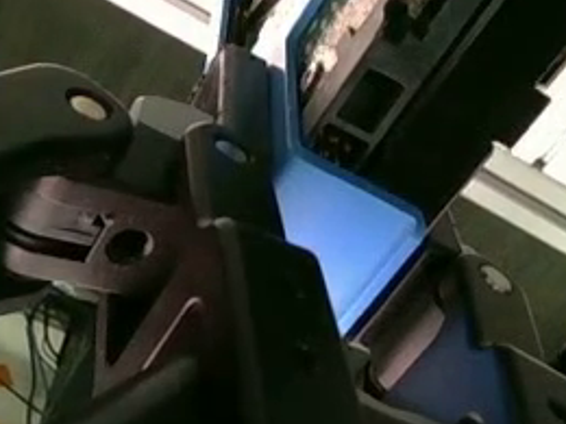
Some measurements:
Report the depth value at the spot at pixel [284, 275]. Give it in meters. 0.093 meters
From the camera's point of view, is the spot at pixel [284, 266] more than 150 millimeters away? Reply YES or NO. NO
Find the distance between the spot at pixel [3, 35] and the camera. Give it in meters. 1.326 meters
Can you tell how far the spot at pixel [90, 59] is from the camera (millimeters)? 1344 millimeters
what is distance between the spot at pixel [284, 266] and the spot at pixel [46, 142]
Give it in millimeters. 31 millimeters
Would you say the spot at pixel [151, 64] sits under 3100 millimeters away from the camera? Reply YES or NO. YES
